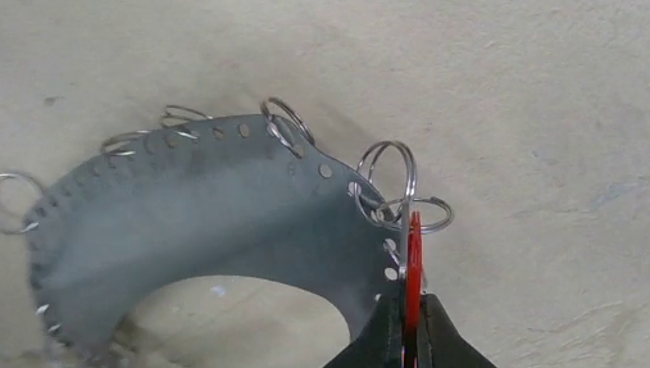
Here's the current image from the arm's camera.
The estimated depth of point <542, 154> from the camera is 20.2 centimeters.
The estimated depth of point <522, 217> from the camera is 21.2 centimeters.
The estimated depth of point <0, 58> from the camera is 21.7 centimeters.
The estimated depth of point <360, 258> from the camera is 17.9 centimeters.
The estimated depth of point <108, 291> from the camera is 23.2 centimeters.
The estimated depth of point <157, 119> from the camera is 21.8 centimeters.
